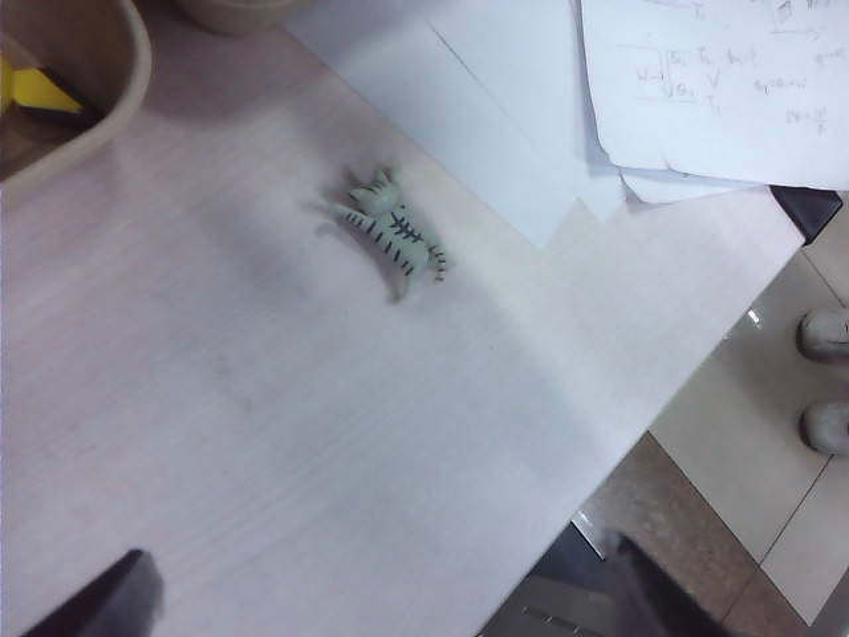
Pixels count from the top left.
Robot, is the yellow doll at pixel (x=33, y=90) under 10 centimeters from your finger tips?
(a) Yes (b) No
b

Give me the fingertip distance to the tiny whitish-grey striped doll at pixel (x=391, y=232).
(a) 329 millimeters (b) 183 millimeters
b

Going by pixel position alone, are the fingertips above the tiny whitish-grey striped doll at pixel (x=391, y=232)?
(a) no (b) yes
a

